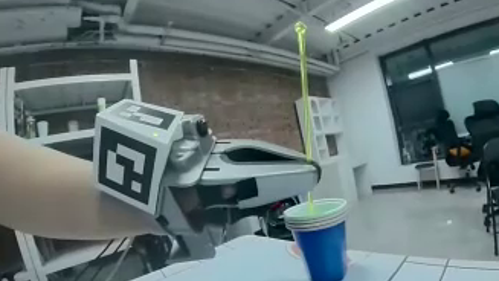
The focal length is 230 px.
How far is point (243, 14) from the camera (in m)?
2.602
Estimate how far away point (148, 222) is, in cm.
21.1
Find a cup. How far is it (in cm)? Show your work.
Position in the image: (316, 226)
Edges: (296, 242), (345, 242)
Apparent span = 345 - 296 = 49 px
Physical span ≈ 5.3 cm
Depth = focal length * physical span / apparent span = 230 * 5.3 / 49 = 24.9 cm
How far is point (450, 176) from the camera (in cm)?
330.0
